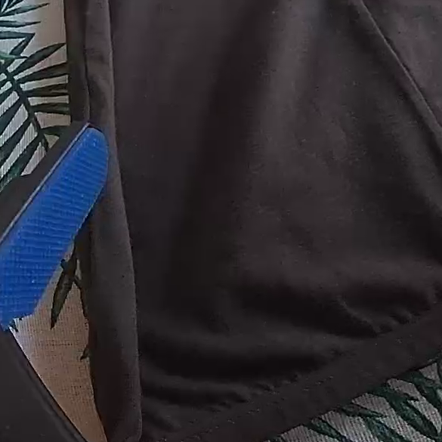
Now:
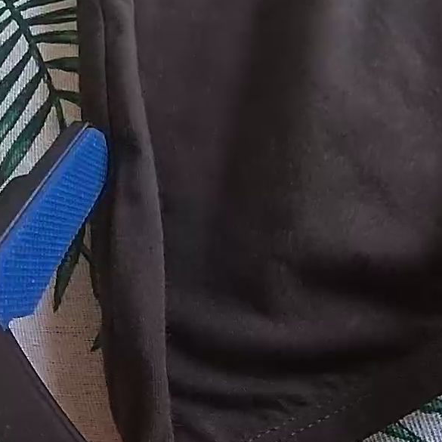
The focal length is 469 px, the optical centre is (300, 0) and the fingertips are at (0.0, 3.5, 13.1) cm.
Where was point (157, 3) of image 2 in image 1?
[132, 85]
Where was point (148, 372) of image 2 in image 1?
[125, 372]
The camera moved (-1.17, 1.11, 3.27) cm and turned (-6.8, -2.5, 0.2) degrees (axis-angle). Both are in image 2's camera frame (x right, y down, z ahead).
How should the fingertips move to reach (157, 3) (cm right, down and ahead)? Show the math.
Match in image 1: (132, 85)
Lens distortion: too large to triangulate
Depth by eye ≈ 14.1 cm
Right of the camera ≈ -4.5 cm
Down from the camera ≈ 0.1 cm
Offset = (right, down, depth) - fingertips = (-4.5, 0.1, 14.1) - (0.0, 3.5, 13.1) = (-4.5, -3.4, 1.0) cm
Is that point where the fingertips would close? no
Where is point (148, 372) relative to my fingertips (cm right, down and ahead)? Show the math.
Match in image 1: (125, 372)
Lens distortion: too large to triangulate
Depth by eye ≈ 7.2 cm
Right of the camera ≈ -3.2 cm
Down from the camera ≈ 7.9 cm
Offset = (right, down, depth) - fingertips = (-3.2, 7.9, 7.2) - (0.0, 3.5, 13.1) = (-3.2, 4.4, -5.9) cm
Is that point where the fingertips would close? no
